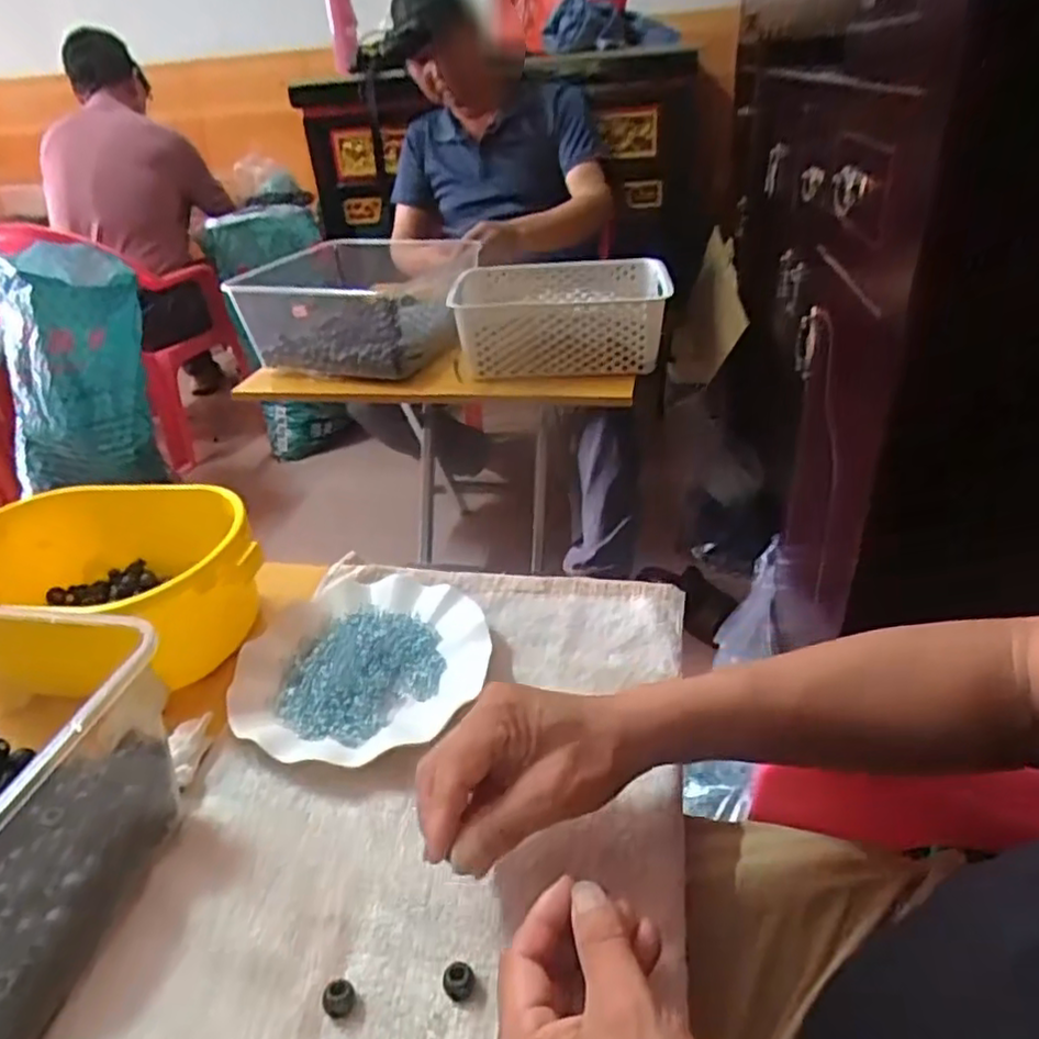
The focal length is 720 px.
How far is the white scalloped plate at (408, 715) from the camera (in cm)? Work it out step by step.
Opposite edges: (227, 719), (487, 623)
True size ≈ 20.9 cm
Size in pixels = √((487 - 227)² + (719 - 623)²) = 277 px
Distance from the camera = focal length · true size / size in pixels = 720 · 20.9 / 277 = 54.3 cm
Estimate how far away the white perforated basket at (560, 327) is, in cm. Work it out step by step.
Opposite edges: (447, 300), (673, 293)
True size ≈ 34.5 cm
Size in pixels = √((673 - 447)² + (300 - 293)²) = 226 px
Distance from the camera = focal length · true size / size in pixels = 720 · 34.5 / 226 = 109.9 cm
